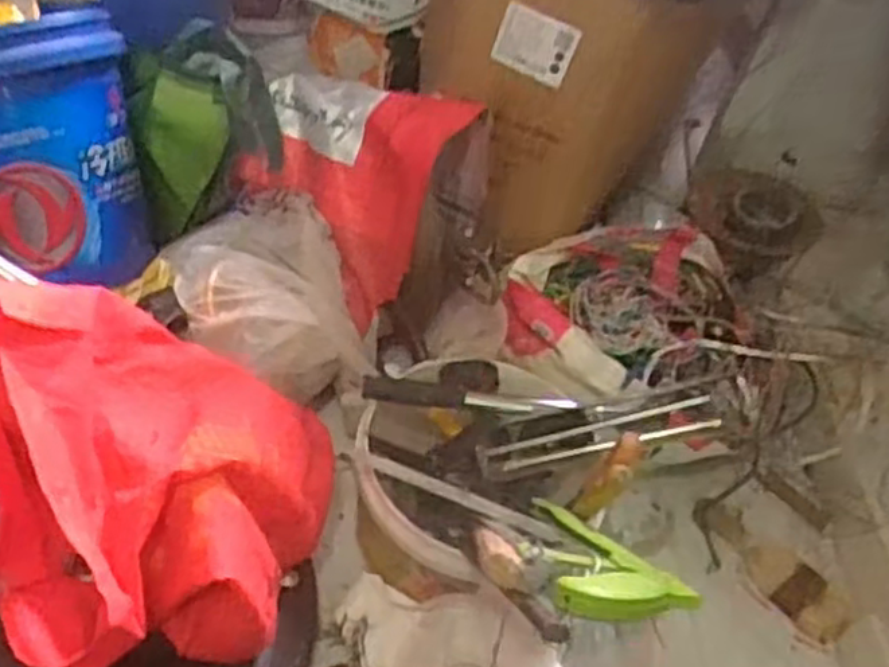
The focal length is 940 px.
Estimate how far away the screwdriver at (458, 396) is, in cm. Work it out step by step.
Opposite edges: (362, 381), (578, 409)
Real size parallel to the image plane ≈ 20.5 cm
Size in the image = sqrt((578 - 362)^2 + (409 - 381)^2) = 218 px
Distance from the camera = focal length * real size / size in the image = 940 * 20.5 / 218 = 88.4 cm
